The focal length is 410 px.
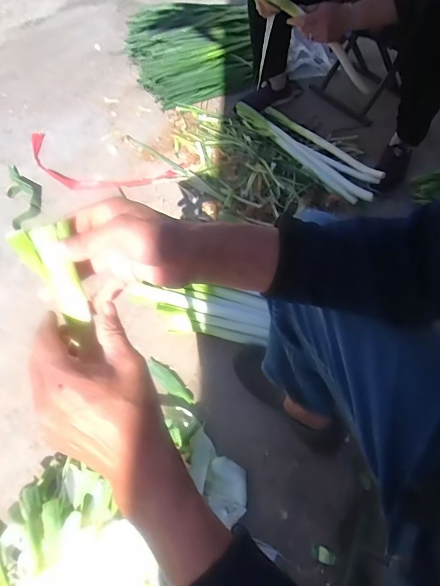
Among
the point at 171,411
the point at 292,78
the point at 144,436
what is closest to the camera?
the point at 144,436

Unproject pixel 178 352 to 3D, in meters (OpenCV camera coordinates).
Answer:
(-0.096, 0.138, 0.961)

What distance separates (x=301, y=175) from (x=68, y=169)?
71.8 cm

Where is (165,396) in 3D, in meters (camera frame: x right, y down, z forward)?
(-0.119, 0.224, 0.908)

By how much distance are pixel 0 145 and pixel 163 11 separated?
778 millimetres

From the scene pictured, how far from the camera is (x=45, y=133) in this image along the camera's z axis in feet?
4.449

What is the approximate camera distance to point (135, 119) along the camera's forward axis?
1368mm

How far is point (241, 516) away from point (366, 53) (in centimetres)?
154.7

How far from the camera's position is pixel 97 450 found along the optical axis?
31.2cm

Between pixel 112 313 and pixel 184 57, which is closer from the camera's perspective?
pixel 112 313

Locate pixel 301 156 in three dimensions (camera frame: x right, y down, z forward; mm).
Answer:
(252, -423, 1229)

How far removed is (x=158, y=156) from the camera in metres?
1.304

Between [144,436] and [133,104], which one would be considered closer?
[144,436]

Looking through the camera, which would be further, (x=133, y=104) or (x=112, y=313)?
(x=133, y=104)

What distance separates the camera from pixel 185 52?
4.749ft

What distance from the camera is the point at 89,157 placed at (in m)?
1.291

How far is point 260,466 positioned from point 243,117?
1.065 metres

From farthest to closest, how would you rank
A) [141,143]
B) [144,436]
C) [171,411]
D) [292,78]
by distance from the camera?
[292,78]
[141,143]
[171,411]
[144,436]

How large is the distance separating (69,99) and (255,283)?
1369mm

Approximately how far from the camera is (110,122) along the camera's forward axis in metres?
1.371

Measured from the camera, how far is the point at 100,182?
1.220 m

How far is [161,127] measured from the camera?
1.358m

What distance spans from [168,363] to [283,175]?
63.5cm
